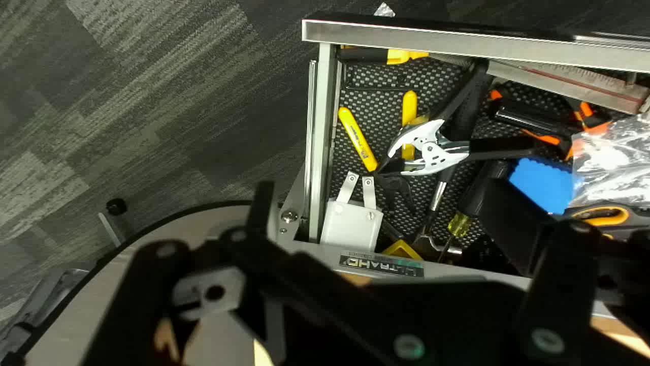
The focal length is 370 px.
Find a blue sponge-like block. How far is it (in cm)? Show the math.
Location: (542, 179)
Edges: (516, 167), (571, 198)
Apparent span = sqrt((571 - 516)^2 + (198 - 167)^2) = 63 px
Physical span: about 6.3 cm
Distance = focal length * physical span / apparent span = 370 * 6.3 / 63 = 37.0 cm
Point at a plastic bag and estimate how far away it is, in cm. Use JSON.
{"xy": [610, 153], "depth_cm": 34.9}
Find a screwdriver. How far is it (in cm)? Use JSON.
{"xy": [493, 166], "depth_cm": 38.1}
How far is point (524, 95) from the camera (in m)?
0.359
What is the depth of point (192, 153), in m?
1.408
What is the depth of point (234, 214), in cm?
131.8
